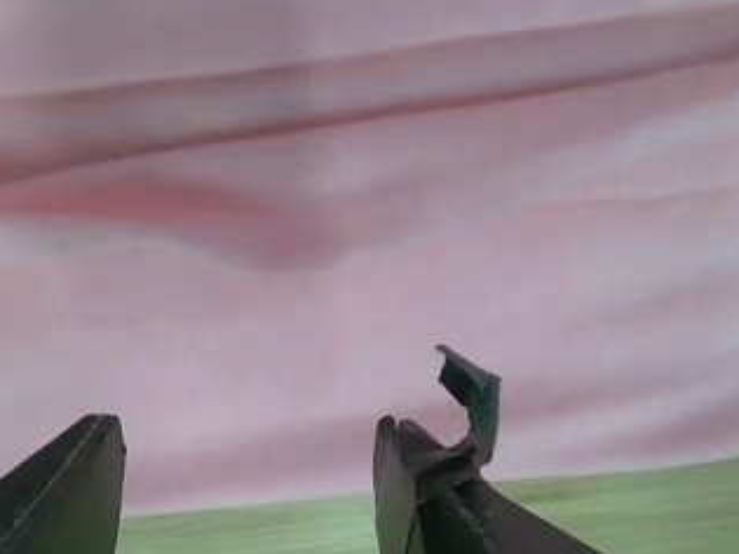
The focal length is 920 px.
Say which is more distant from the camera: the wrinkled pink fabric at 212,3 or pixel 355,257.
Pixel 355,257.
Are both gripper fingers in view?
Yes, both gripper fingers are in view.
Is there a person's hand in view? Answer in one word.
No
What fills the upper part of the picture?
Wrinkled pink fabric.
